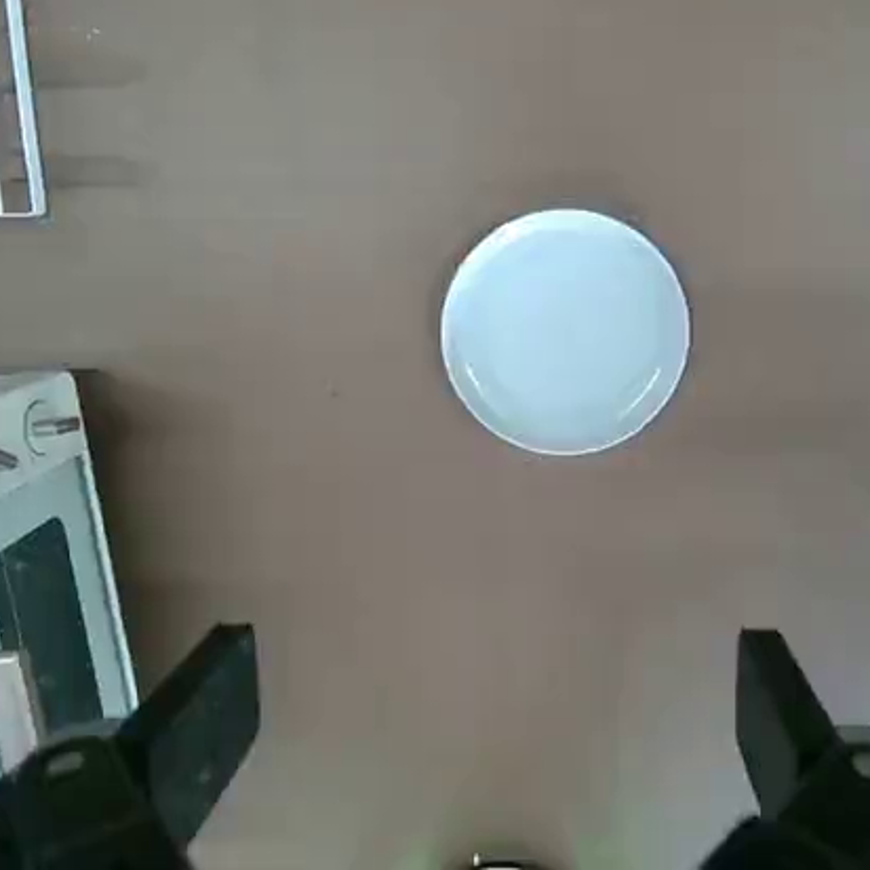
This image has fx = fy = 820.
Tell me the distance from the viewpoint to the plate at (567,317). (Unit: centimetres) Digits only.

61.5

Find the true width of the plate at (567,317). (Unit: centimetres) Digits only.

18.5

